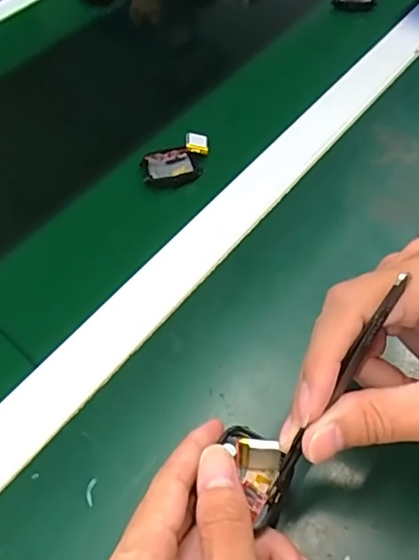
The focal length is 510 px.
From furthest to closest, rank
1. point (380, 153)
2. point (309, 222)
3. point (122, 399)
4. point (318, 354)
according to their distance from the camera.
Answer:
point (380, 153)
point (309, 222)
point (122, 399)
point (318, 354)

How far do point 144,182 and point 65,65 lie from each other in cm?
61.4

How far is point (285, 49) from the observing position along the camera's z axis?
505 millimetres

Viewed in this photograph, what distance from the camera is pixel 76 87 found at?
3.045 feet

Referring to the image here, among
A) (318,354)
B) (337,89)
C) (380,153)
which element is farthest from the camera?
(337,89)

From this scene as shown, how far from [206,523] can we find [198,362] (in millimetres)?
114

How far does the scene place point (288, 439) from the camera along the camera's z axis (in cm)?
22.8

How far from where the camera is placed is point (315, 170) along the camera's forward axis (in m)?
0.405

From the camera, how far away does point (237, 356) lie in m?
0.320

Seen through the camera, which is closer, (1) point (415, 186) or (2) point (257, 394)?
(2) point (257, 394)

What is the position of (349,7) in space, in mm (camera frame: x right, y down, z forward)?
(154, -301, 547)

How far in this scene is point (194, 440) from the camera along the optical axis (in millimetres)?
249

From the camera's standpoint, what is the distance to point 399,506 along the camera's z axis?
0.884ft

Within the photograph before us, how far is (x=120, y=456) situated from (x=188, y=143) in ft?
0.812

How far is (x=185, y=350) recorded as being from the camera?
323 mm

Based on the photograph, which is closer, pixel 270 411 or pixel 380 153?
pixel 270 411

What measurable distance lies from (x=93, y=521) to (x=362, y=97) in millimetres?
468

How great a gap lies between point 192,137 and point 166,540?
31.0 centimetres

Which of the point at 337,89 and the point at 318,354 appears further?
the point at 337,89

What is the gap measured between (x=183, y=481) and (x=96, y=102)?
0.868m

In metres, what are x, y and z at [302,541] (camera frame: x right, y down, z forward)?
(0.045, 0.126, 0.264)

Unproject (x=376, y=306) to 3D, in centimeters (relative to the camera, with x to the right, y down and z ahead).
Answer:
(6.5, 1.0, 20.5)

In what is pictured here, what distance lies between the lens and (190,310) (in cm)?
34.0
